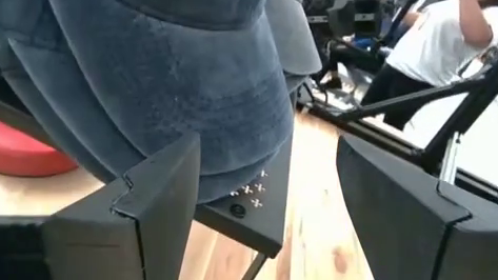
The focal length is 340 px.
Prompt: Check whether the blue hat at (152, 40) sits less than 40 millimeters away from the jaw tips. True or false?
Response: False

